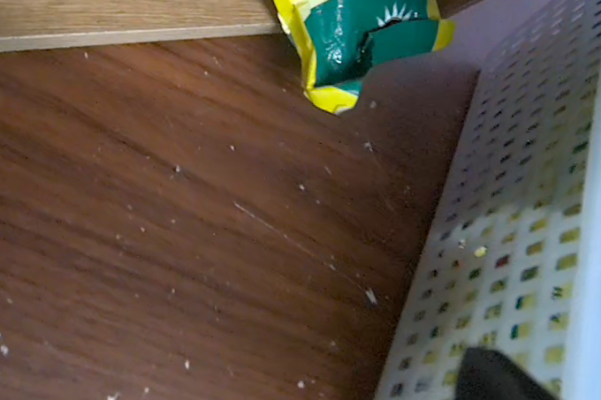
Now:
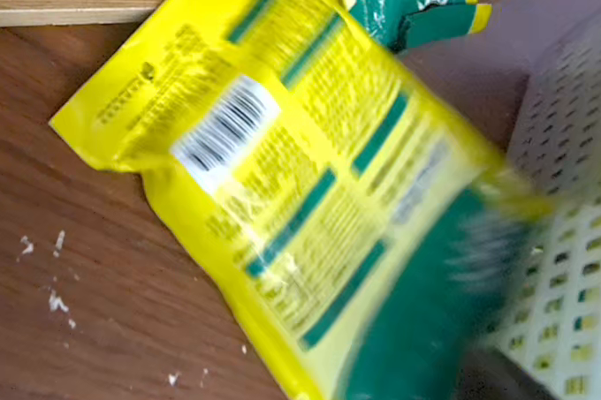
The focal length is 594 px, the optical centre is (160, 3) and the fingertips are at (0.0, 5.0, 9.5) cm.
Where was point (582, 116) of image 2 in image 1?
[527, 115]
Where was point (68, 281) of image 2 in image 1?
[0, 305]
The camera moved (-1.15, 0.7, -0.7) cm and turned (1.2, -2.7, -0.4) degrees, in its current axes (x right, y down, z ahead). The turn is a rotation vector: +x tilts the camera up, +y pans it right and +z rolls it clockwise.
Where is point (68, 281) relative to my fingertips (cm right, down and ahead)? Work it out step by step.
In image 1: (0, 305)
Lens distortion: small
With the camera's turn undone = (0, 305) rotated by (-1.2, 2.7, 0.4) degrees = (26, 316)
Shift in x = 26 - 68 = -42 px
Pixels from centre = 26 - 160 = -134 px
Depth = (focal length * move right - pixels from centre * move ahead) / shift = (594 * (-1.15) - (-134) * (-0.7)) / (-42) = (-683.1 - 93.8) / (-42) = -776.9 / (-42) = 18.5 cm
Right of the camera: about -2.9 cm
Down from the camera: about 8.1 cm
From the fingertips = (right, down, depth) - fingertips = (-2.9, 8.1, 18.5) - (0.0, 5.0, 9.5) = (-2.9, 3.1, 9.0) cm
Between the fingers? no
